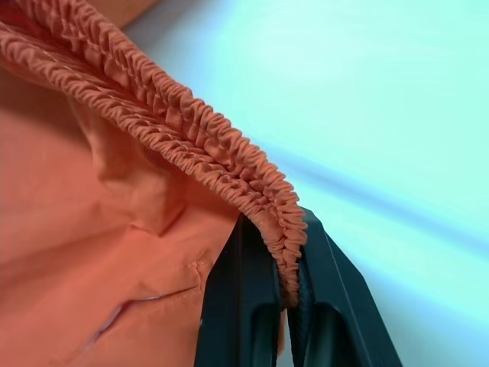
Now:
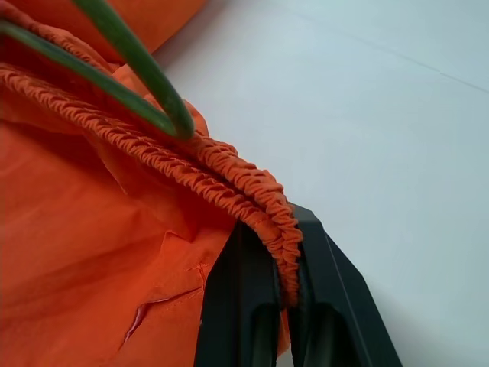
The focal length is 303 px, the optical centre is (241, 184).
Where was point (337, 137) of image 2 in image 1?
[326, 117]
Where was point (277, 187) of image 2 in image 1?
moved
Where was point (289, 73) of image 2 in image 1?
[262, 53]
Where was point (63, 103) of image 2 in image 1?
moved
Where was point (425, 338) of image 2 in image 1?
[467, 344]
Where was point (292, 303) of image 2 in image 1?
on the gripper
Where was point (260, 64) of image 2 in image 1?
[229, 45]
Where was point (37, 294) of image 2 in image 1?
out of view
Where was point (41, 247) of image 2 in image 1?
out of view
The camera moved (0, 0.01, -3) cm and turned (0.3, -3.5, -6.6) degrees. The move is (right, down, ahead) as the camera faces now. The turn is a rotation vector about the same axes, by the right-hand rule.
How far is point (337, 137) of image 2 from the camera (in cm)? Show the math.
Same point in image 1: (326, 117)
Lens distortion: small
Without the rotation = (326, 117) rotated by (-0.3, 3.5, 6.6) degrees = (353, 129)
Shift in x = 353 − 337 = 16 px
Pixels from centre = 353 − 241 = 112 px
Depth = (focal length × move right − pixels from centre × move ahead) / shift = (303 × 0 − 112 × (-3)) / 16 = (0 − (-336)) / 16 = 336 / 16 = 21.0 cm
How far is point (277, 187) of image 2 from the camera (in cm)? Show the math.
Same point in image 1: it moved, so can't triangulate
Depth ≈ 6.8 cm
